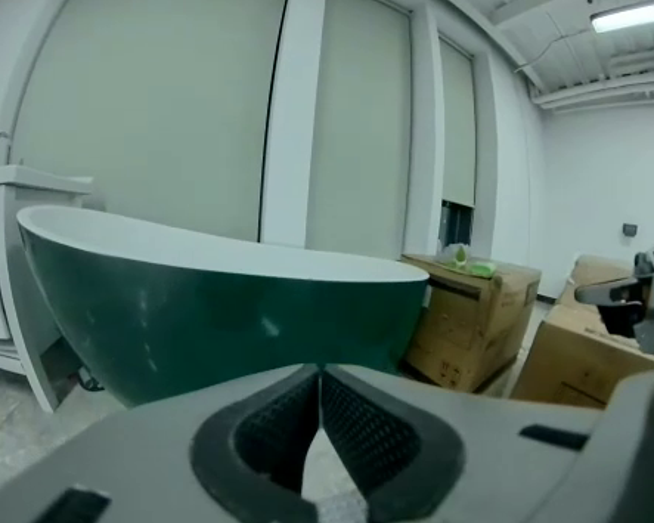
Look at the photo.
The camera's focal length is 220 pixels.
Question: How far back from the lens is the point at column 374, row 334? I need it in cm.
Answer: 57.8cm.

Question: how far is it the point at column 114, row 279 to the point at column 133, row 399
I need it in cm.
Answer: 25.7cm.

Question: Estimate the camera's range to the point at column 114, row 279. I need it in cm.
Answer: 23.9cm.

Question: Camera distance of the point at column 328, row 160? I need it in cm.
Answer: 120.0cm.

